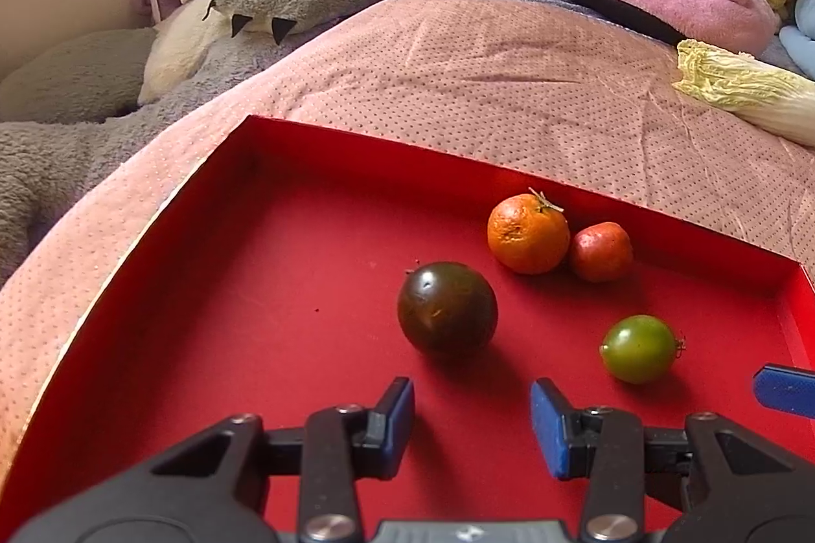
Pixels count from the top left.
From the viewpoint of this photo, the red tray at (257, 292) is 7 in away.
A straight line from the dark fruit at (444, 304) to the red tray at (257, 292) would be 3 in long.
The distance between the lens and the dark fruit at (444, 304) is 7 in.
